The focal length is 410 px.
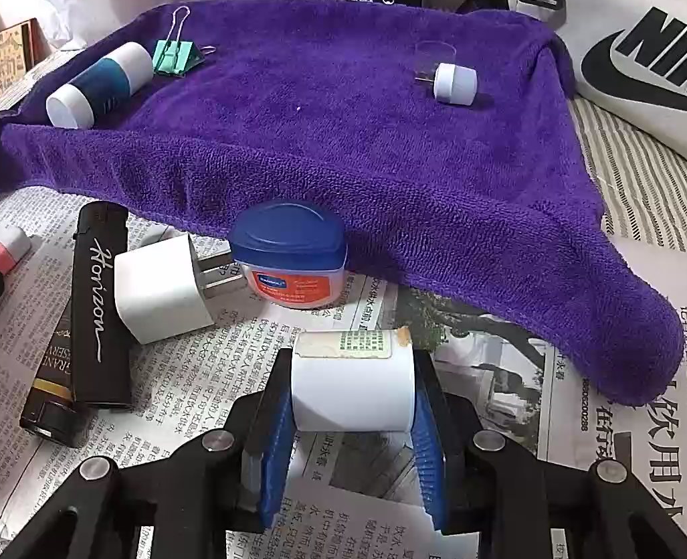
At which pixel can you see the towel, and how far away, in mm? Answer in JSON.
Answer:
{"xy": [344, 124], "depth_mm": 203}

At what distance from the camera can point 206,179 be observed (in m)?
0.141

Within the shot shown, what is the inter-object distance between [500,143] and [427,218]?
4.04 inches

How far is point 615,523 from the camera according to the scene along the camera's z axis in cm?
5.1

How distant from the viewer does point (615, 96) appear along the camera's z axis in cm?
21.1

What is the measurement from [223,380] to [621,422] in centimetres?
13.3

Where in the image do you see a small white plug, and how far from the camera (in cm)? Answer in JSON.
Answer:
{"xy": [455, 83], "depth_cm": 20.1}

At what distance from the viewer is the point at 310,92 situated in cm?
22.5

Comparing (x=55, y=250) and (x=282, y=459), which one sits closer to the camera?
(x=282, y=459)

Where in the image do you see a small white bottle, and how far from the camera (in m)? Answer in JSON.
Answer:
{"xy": [353, 391], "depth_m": 0.100}

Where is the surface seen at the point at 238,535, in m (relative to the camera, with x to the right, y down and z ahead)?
(-0.029, 0.072, 0.096)

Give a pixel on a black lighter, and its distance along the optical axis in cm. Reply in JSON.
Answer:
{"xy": [99, 313], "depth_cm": 12.0}

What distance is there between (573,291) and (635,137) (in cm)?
18.9

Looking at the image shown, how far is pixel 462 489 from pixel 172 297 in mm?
96

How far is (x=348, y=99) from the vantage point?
0.717ft

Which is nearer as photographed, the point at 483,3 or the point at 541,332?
the point at 541,332

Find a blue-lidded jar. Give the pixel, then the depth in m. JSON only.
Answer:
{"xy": [291, 252], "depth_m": 0.115}

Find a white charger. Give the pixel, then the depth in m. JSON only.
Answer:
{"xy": [160, 289], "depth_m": 0.118}

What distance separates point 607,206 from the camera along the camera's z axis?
6.78 inches

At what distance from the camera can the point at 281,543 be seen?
0.313 ft

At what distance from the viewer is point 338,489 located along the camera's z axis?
0.105 meters

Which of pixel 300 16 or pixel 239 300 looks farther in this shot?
pixel 300 16

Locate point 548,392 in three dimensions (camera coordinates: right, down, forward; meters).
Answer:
(0.067, 0.038, 0.120)
